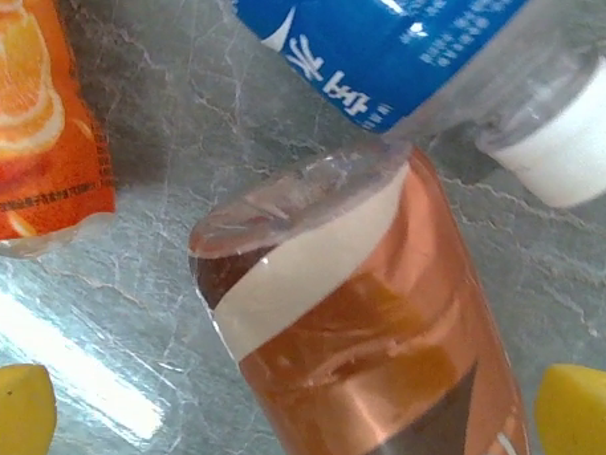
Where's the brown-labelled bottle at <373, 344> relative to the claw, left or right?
Right
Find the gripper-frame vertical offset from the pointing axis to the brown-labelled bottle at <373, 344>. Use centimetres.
0.8cm up
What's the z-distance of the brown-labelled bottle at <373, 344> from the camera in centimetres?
9.3cm
